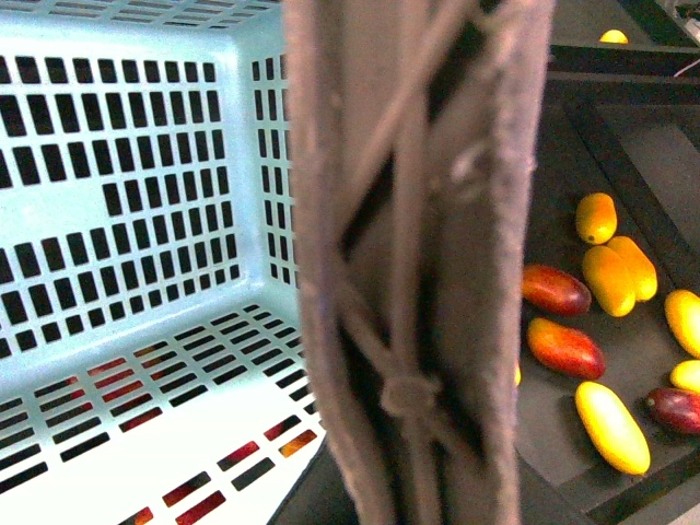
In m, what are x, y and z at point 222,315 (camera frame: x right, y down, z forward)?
(-0.097, 0.036, 0.332)

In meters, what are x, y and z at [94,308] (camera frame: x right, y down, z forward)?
(-0.175, 0.028, 0.296)

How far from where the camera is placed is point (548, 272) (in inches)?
24.72

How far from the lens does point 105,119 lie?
260 millimetres

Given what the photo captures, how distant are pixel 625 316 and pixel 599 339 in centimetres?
8.2

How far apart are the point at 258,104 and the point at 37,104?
0.125 m

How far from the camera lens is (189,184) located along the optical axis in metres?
0.305

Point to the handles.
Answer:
[415,273]

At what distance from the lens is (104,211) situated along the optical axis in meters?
0.278

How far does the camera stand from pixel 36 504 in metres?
0.214

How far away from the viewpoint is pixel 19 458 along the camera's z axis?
0.236 meters

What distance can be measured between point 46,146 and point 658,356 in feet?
2.657

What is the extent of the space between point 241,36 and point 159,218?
0.132 m

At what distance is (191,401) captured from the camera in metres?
0.266

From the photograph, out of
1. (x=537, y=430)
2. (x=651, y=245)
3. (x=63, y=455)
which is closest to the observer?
(x=63, y=455)

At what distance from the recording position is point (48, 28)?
23.3 cm

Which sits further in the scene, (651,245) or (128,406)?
(651,245)

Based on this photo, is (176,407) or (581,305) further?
(581,305)
